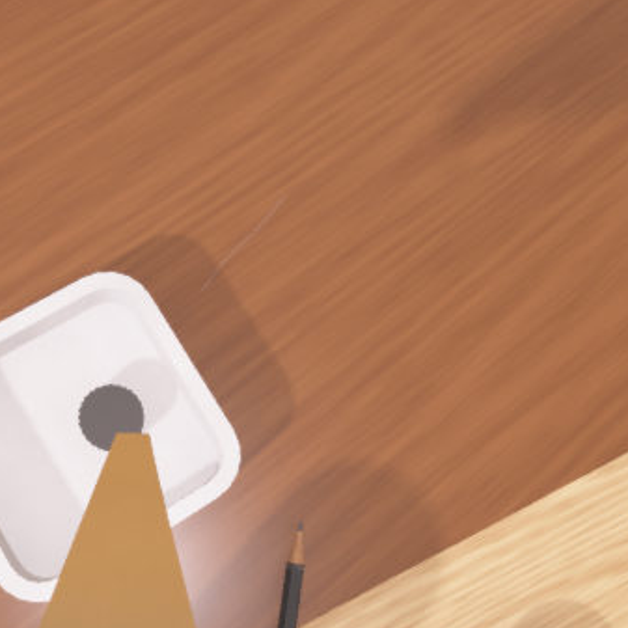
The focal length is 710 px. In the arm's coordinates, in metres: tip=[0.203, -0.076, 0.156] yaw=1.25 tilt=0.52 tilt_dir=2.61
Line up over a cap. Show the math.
Cap: at (110, 414)
Going straight down, the gripper lands at: (86, 488)
Offset right in the picture ≈ 0.010 m
Offset up in the picture ≈ 0.031 m
Picture right, in the arm's axes = (cos(yaw), sin(yaw)) = (cos(1.25), sin(1.25)) = (0.315, 0.949)
Picture up, in the arm's axes = (-sin(yaw), cos(yaw)) = (-0.949, 0.315)
Move = offset right × picture right + offset up × picture up = 0.010 × (0.315, 0.949) + 0.031 × (-0.949, 0.315) = (-0.026, 0.019) m
New position = tip + move = (0.203, -0.076) + (-0.026, 0.019) = (0.177, -0.057) m
Length of the move = √((-0.026)² + 0.019²) = 0.032 m
Lined up to begin with (within 0.02 m)? 0.032 ≥ 0.02, so no
